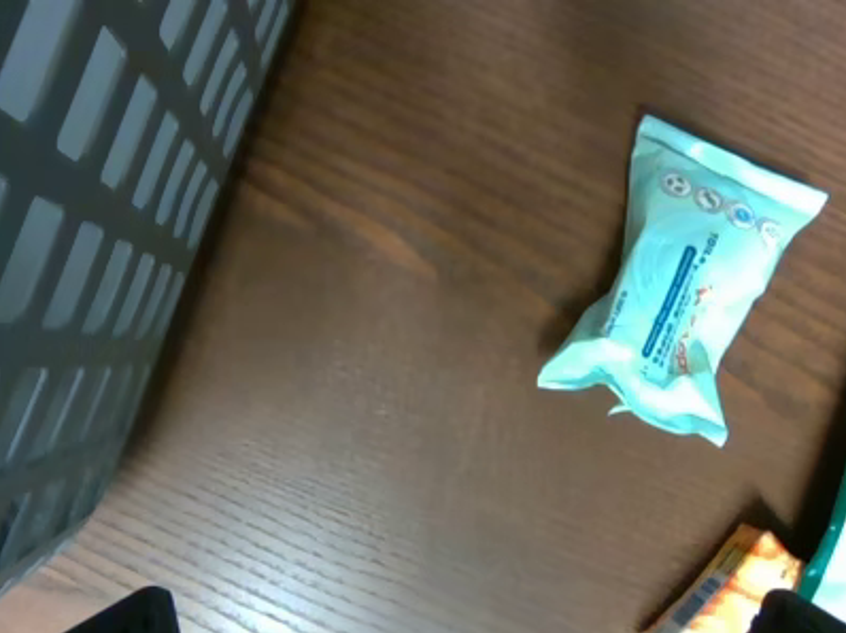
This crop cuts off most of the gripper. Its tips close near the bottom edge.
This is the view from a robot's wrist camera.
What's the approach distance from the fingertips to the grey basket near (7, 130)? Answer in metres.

About 0.051 metres.

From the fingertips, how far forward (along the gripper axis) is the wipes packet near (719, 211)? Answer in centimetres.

About 21.9 centimetres.

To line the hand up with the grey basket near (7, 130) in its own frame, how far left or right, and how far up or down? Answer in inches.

3.0 inches to the left, 2.4 inches up.

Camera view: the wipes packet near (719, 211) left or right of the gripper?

Right.

